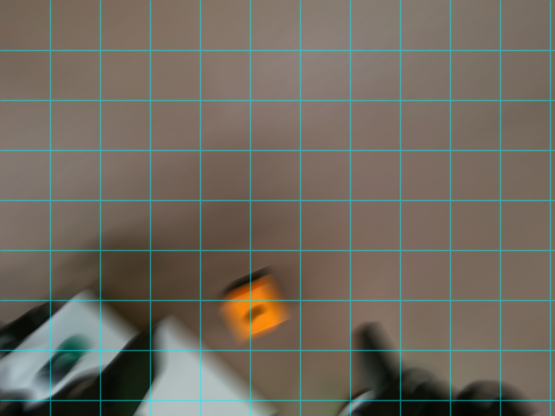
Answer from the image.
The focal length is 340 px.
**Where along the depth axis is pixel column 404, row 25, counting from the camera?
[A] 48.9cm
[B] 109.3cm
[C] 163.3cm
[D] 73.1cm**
[A] 48.9cm

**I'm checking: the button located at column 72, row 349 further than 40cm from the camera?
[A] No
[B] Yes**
[B] Yes

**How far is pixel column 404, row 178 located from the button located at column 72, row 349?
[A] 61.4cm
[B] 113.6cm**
[A] 61.4cm

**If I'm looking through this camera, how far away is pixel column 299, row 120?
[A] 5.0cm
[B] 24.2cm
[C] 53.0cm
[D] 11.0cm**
[C] 53.0cm

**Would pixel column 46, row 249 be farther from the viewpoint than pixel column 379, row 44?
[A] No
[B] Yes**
[B] Yes

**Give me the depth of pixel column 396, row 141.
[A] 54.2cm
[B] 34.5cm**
[A] 54.2cm

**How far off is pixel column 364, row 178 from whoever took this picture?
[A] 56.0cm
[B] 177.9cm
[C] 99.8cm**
[A] 56.0cm

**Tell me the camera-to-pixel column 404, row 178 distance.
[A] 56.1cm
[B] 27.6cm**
[A] 56.1cm

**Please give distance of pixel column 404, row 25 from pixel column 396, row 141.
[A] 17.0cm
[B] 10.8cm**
[A] 17.0cm

